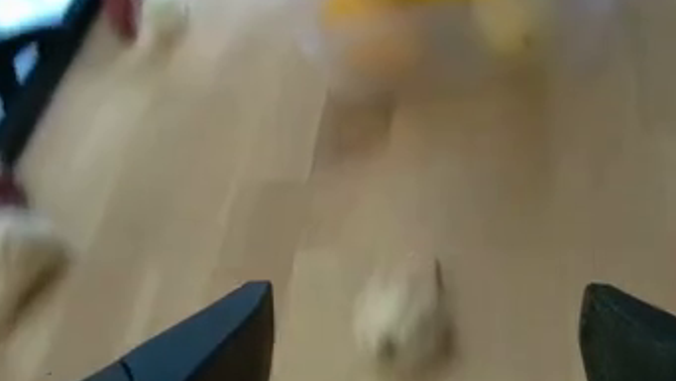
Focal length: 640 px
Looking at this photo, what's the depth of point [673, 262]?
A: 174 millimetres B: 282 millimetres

B

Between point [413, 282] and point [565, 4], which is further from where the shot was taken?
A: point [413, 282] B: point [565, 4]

B

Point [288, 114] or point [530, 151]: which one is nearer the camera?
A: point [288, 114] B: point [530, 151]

B

